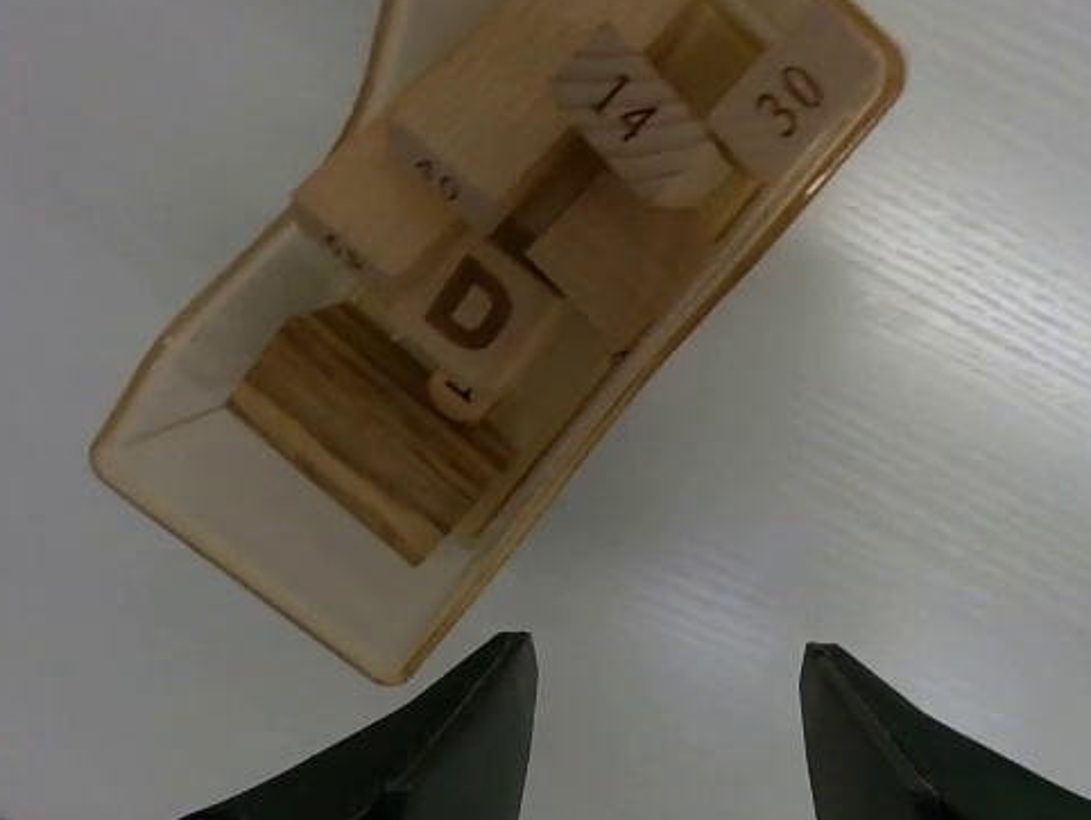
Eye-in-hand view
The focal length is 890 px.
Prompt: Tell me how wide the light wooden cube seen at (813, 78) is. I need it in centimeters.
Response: roughly 1.5 cm

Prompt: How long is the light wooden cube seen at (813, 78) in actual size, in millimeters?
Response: Maybe 24 mm.

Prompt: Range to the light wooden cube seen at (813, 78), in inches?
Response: Maybe 5.1 in.

